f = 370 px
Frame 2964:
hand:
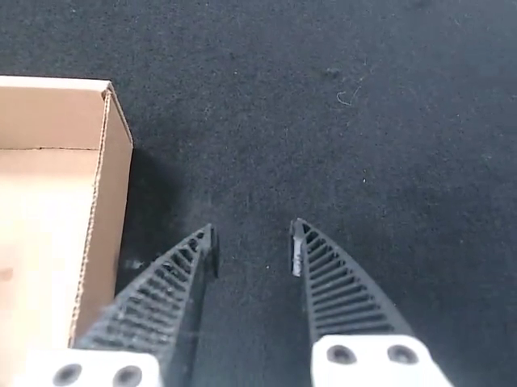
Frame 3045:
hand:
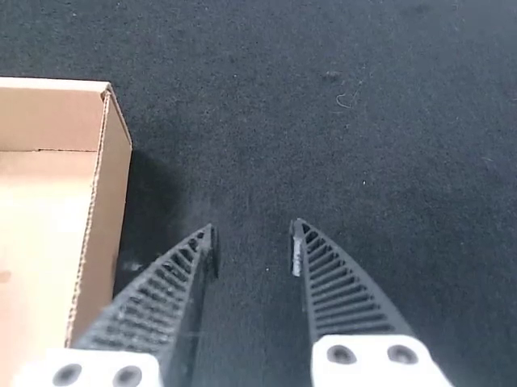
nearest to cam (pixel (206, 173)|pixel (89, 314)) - pixel (89, 314)
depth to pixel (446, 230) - 0.21 meters
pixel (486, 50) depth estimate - 0.28 meters
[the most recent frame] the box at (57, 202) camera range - 0.19 meters
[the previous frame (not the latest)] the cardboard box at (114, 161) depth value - 0.17 meters
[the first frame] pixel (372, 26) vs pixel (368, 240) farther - pixel (372, 26)
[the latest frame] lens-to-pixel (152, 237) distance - 0.19 meters
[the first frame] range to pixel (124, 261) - 0.18 meters
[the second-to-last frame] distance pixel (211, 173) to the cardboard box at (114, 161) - 0.06 meters
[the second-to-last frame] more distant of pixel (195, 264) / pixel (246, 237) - pixel (246, 237)
